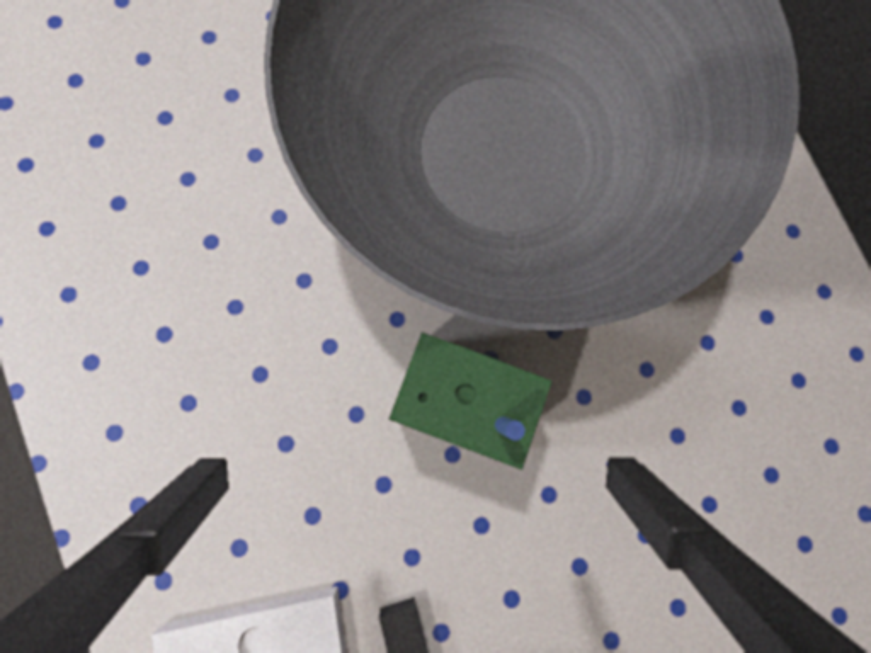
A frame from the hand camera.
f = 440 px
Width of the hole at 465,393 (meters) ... 0.009
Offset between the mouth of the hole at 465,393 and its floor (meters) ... 0.003
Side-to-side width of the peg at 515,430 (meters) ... 0.007
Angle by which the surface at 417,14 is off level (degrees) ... 43
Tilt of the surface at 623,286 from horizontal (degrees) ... 55
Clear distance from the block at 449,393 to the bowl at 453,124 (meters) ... 0.014
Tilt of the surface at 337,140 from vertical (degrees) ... 42
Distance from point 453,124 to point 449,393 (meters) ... 0.175
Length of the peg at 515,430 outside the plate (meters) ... 0.024
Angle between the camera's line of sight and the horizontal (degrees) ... 82
